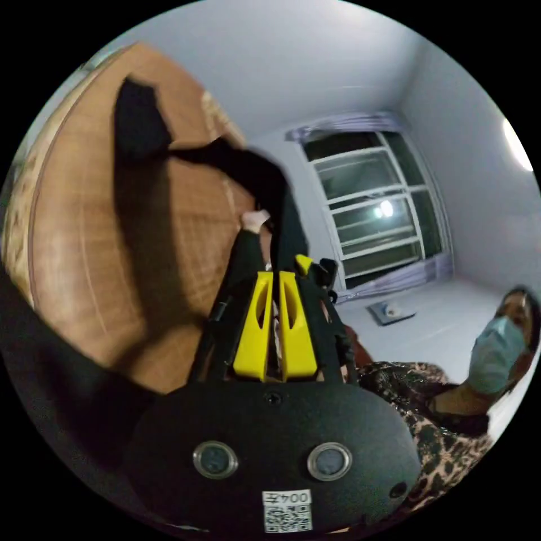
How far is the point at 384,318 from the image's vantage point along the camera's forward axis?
2037 millimetres

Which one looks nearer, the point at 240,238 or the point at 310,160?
the point at 240,238

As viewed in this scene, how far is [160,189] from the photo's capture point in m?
0.401

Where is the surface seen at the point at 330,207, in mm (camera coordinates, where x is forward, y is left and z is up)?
(2572, -1026, 1223)

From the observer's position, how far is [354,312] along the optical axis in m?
2.586

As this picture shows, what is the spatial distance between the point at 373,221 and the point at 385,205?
407 millimetres

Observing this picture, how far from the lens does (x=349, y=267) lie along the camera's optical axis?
2.750 metres

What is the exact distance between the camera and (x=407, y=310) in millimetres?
1925

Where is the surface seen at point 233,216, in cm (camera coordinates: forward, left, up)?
(90.1, 23.8, 35.9)

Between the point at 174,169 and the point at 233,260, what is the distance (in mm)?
500

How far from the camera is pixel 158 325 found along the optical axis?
0.328m

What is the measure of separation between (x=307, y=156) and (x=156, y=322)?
3.264 m

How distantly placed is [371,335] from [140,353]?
2431 mm

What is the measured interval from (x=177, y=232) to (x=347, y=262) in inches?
111.65

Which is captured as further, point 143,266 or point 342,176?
point 342,176

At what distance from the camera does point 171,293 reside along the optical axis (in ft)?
1.303

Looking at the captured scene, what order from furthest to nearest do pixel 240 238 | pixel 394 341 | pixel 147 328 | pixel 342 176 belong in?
pixel 342 176 > pixel 394 341 > pixel 240 238 > pixel 147 328

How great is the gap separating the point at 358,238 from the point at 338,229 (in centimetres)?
40.2

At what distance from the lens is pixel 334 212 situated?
2.573 m

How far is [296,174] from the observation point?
2473 mm

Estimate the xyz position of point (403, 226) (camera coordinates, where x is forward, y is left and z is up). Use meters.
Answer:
(2.318, -2.477, 0.940)

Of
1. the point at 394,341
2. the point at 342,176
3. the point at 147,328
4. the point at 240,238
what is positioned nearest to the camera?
the point at 147,328

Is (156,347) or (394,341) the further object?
(394,341)
